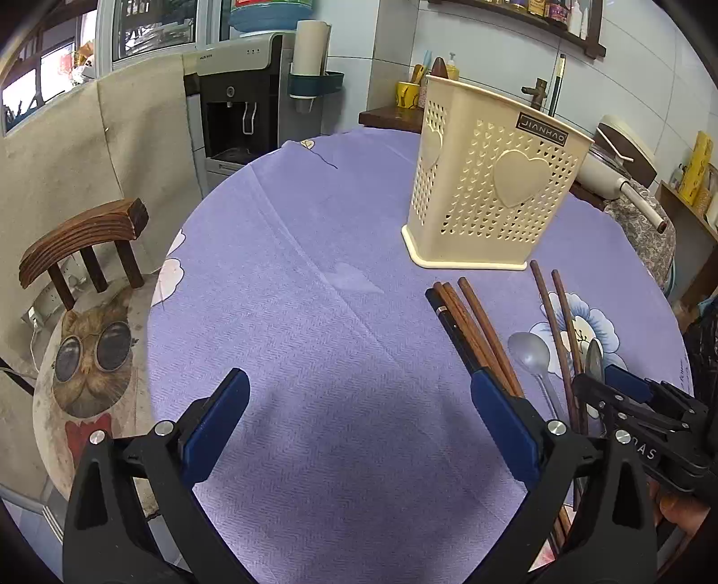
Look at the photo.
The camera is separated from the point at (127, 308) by 11.2 inches.
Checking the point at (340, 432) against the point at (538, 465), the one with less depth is the point at (538, 465).
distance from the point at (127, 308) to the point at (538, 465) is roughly 17.4 inches
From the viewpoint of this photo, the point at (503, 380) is 6.3 inches away.
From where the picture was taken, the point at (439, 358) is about 6.9 inches away.
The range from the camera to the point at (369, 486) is 4.6 inches.
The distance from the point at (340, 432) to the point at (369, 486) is 1.4 inches.
